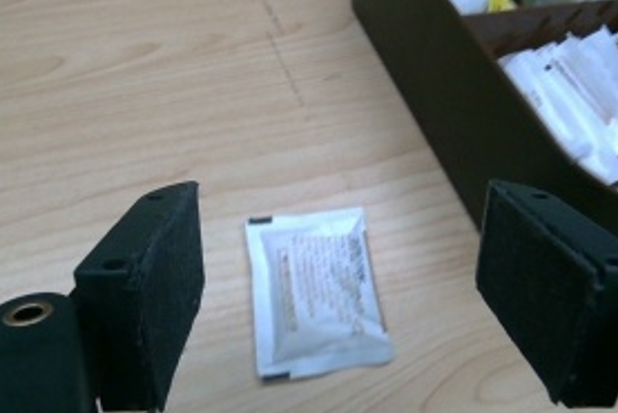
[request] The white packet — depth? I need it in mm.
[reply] 188 millimeters
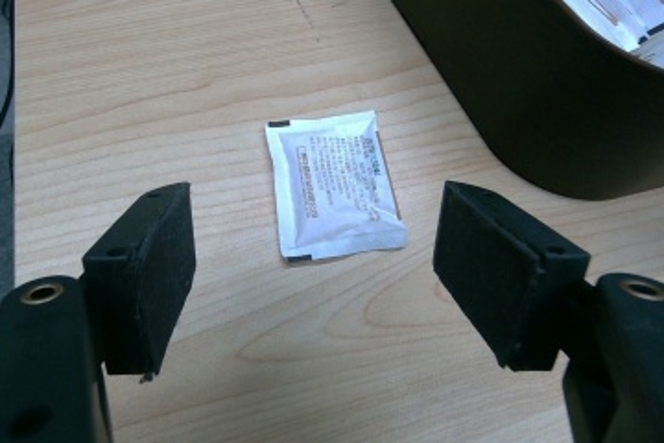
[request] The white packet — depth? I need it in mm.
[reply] 167 millimeters
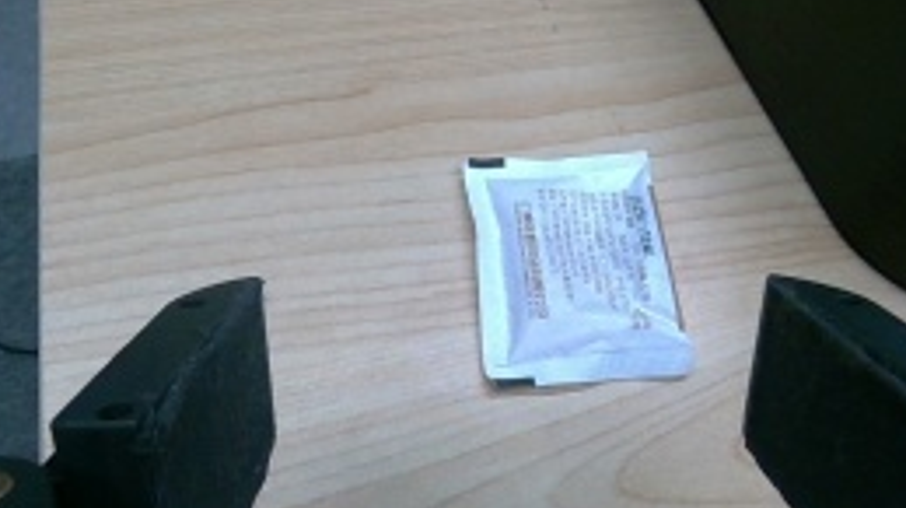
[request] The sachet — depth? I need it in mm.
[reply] 188 millimeters
